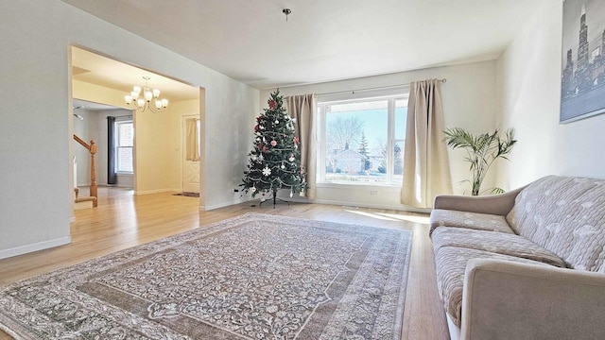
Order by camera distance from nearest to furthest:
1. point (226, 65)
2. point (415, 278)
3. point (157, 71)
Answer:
point (415, 278) → point (157, 71) → point (226, 65)

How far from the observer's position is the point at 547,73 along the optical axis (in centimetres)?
246

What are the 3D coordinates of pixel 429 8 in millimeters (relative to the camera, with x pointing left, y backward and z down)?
(-1316, -2705, -1678)

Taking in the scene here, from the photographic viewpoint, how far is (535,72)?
272 cm

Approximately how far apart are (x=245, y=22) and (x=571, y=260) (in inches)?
133

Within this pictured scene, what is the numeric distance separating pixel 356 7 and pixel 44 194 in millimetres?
3665

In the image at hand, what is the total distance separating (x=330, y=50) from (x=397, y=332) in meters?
3.53

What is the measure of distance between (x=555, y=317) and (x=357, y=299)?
3.35 ft

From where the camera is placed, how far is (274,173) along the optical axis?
497 cm

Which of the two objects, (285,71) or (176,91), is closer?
(285,71)

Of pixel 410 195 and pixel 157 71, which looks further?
pixel 410 195

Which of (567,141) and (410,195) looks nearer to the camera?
(567,141)

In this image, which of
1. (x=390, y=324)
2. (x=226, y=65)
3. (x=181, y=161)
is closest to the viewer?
(x=390, y=324)

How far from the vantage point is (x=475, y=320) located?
0.89 metres

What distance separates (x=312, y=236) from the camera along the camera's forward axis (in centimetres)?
304

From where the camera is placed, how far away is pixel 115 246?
8.67 ft

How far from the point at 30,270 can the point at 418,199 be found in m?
4.80

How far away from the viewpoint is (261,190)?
5.03 metres

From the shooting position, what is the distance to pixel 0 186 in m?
2.32

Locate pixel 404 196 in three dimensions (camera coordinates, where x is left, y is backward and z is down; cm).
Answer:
(-179, -461, 48)

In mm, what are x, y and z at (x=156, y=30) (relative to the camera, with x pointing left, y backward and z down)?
(1807, -3234, -1726)

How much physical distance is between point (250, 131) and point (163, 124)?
3.39 metres

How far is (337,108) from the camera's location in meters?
5.39
